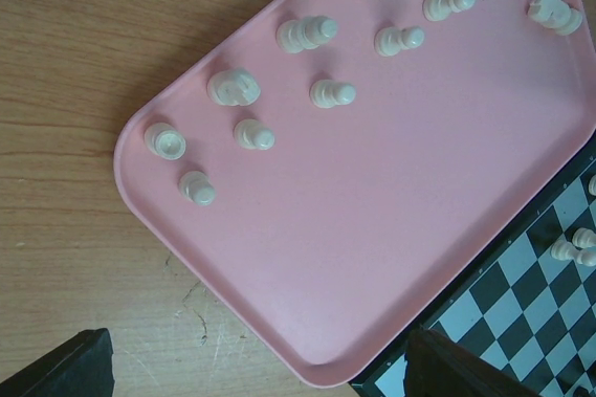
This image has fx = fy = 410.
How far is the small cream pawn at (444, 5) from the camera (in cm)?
22.1
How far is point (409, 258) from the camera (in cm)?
28.5
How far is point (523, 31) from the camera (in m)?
0.274
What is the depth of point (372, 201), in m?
0.262
